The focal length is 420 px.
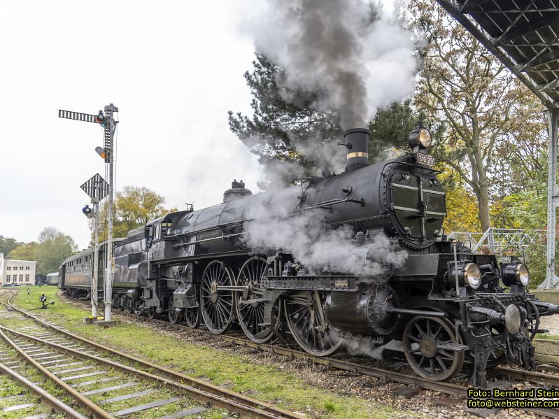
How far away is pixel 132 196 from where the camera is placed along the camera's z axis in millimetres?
44575

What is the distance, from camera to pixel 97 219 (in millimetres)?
14758

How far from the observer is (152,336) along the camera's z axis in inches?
398

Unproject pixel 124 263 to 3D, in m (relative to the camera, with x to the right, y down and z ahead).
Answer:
(-5.41, 1.89, 14.80)

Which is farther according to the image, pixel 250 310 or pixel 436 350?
pixel 250 310

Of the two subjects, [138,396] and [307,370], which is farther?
[307,370]

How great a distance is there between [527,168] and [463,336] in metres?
19.5

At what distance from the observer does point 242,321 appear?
9.00m

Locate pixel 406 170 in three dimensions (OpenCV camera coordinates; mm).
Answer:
(2010, -618, 6525)

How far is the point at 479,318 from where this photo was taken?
4.91 meters

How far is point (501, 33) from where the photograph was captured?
8.54 meters

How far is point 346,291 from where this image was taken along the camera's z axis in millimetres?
5861

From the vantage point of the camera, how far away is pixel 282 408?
472 cm

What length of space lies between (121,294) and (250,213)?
993cm

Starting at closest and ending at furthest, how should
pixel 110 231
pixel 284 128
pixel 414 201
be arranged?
1. pixel 414 201
2. pixel 110 231
3. pixel 284 128

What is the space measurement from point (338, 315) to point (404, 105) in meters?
10.1

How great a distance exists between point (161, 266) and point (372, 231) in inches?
323

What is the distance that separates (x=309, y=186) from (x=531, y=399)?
4667mm

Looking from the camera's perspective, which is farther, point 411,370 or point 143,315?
point 143,315

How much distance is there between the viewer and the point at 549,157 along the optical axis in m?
10.6

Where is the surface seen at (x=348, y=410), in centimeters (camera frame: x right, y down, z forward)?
(77, 225, 464)

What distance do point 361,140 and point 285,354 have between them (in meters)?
4.06

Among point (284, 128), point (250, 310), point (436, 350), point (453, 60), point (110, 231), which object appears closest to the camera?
point (436, 350)
